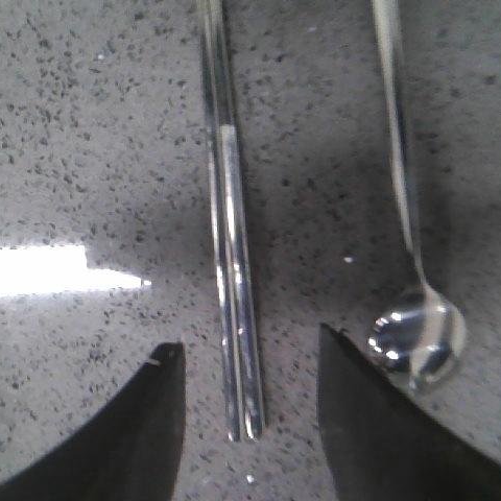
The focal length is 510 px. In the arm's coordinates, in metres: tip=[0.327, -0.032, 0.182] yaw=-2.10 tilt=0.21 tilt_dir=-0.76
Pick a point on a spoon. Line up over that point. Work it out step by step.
Spoon: at (416, 341)
Going straight down, the gripper lands at: (246, 298)
Offset right in the picture ≈ 0.062 m
Offset up in the picture ≈ -0.019 m
Picture right, in the arm's axes = (cos(yaw), sin(yaw)) = (cos(-2.10), sin(-2.10)) = (-0.505, -0.863)
Picture up, in the arm's axes = (-sin(yaw), cos(yaw)) = (0.863, -0.505)
Move = offset right · picture right + offset up · picture up = 0.062 · (-0.505, -0.863) + (-0.019) · (0.863, -0.505) = (-0.048, -0.044) m
Target = tip + move = (0.327, -0.032) + (-0.048, -0.044) = (0.279, -0.076) m
Distance to move = √((-0.048)² + (-0.044)²) = 0.065 m
Lined up before the move (within 0.02 m)? 0.065 ≥ 0.02, so no
